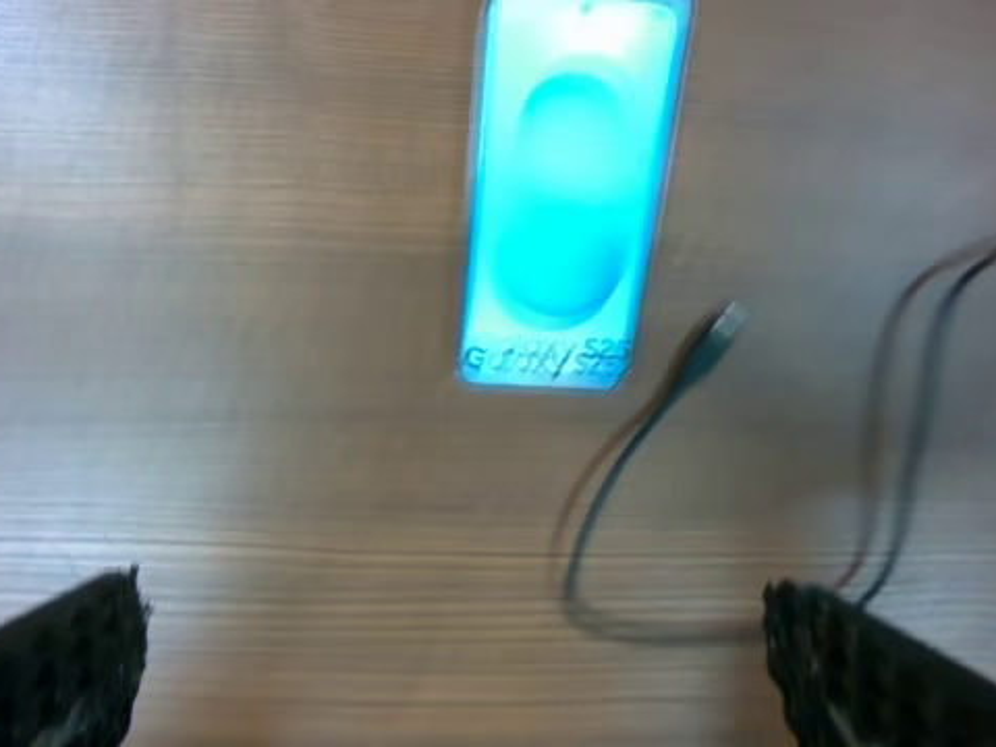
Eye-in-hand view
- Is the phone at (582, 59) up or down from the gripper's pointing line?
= up
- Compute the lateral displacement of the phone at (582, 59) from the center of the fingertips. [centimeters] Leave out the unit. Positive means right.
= +3.9
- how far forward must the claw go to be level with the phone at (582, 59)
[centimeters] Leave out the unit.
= 18.7
